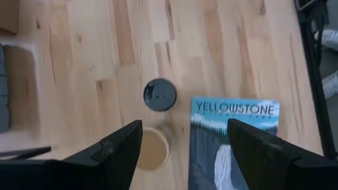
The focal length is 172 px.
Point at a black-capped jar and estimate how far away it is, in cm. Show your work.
Position in the image: (159, 95)
Edges: (143, 95), (176, 95)
Apparent span = 176 - 143 = 33 px
Actual span ~ 4.4 cm
Distance = focal length * actual span / apparent span = 172 * 4.4 / 33 = 22.9 cm
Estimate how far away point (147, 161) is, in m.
0.223
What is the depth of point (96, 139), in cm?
34.5
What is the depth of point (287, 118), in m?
0.313
